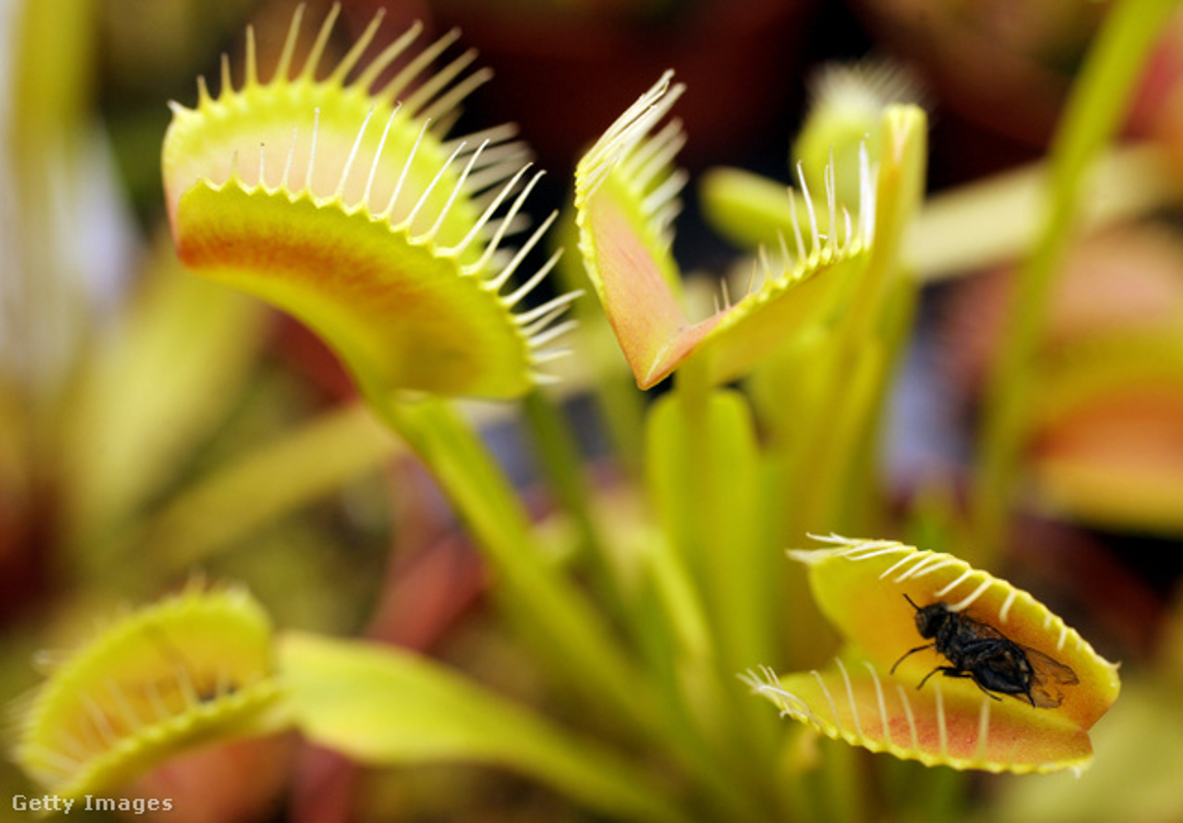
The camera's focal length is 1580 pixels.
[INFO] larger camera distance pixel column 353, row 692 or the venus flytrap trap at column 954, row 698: pixel column 353, row 692
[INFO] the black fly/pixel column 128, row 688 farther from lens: pixel column 128, row 688
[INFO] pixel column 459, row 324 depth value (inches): 3.3
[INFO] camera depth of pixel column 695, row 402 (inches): 3.6
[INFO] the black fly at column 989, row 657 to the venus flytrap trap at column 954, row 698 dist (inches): 0.2
